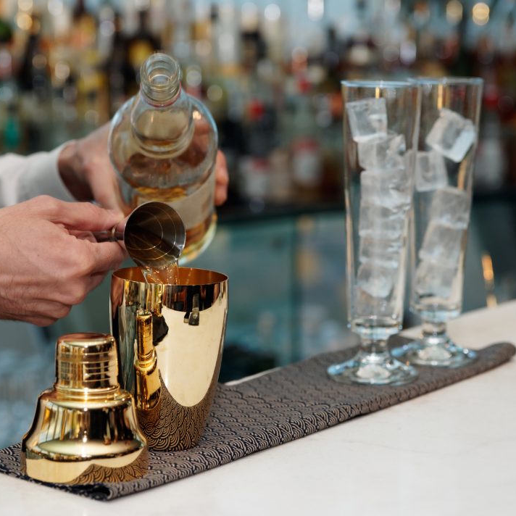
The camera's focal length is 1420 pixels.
- How distant is the tall pilsner glass at (377, 221) from the black patterned bar mat at (267, 416)?
A: 0.100 metres B: 0.211 metres
- B
- I want to know how far the glass liquor bottle at (167, 151) is from the gold bell-shaped shaker at (85, 419).
A: 0.585 metres B: 0.343 metres C: 0.998 metres
- B
- If I'm looking through this camera, how far away is the glass liquor bottle at (167, 151)?
A: 0.295 metres B: 0.145 metres C: 0.600 metres D: 1.220 metres
- D
- Longest side of the tall pilsner glass at (377, 221) — how long?
A: 0.119 metres B: 0.257 metres
- B
- Looking at this picture, how long is the gold bell-shaped shaker at (85, 419)?
A: 0.048 metres B: 0.444 metres C: 0.101 metres D: 0.211 metres
- C
